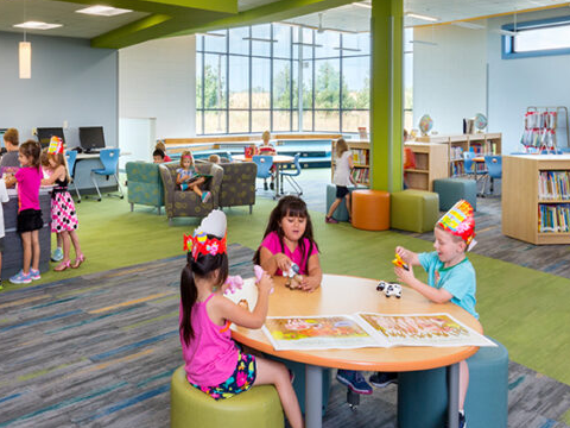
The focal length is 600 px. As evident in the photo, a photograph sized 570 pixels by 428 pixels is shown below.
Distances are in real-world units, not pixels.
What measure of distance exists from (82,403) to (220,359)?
1405 millimetres

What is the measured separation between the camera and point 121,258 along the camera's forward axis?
6788 mm

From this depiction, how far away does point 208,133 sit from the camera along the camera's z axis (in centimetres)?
1623

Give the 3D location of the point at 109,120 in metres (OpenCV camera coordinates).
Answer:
(-3.67, -1.96, 12.13)

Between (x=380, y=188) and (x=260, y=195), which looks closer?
(x=380, y=188)

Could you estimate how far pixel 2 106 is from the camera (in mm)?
10302

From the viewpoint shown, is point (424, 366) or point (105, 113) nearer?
point (424, 366)

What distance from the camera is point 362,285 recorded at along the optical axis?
11.0 feet

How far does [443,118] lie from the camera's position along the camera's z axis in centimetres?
1523

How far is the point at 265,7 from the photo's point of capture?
32.9 feet

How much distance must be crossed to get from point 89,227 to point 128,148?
526 cm

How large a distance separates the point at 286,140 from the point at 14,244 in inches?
496

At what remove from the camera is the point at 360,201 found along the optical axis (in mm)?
8995

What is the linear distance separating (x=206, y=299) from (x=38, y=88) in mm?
9799

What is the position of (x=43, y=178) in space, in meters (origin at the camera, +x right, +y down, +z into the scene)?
(-2.59, -0.38, 6.11)

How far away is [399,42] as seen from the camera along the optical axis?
8599 millimetres

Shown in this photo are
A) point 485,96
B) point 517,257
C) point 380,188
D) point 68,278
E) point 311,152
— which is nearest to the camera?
point 68,278

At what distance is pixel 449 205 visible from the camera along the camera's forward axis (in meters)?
9.80

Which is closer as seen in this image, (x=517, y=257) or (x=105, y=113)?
(x=517, y=257)

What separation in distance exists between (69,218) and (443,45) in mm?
11367

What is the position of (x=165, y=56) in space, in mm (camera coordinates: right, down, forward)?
(-2750, -3609, 13457)

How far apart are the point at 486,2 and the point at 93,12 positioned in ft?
24.4

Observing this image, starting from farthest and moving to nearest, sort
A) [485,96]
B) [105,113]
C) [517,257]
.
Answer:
[485,96] > [105,113] > [517,257]
